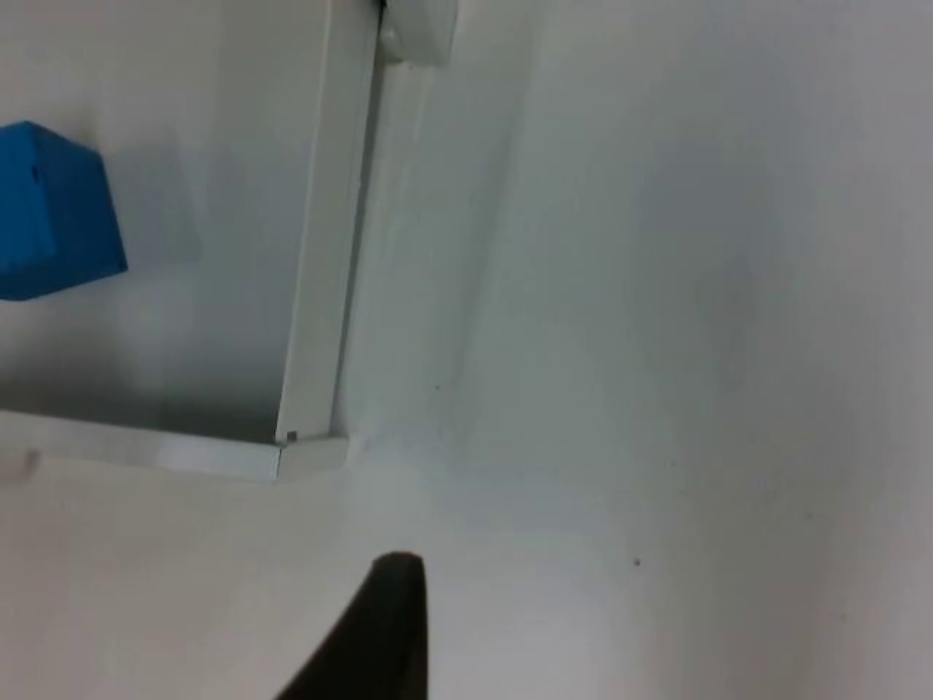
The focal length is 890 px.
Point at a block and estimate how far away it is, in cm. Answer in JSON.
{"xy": [51, 212], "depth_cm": 31.7}
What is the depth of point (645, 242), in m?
0.345
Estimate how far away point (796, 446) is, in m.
0.327
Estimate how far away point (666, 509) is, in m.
0.329
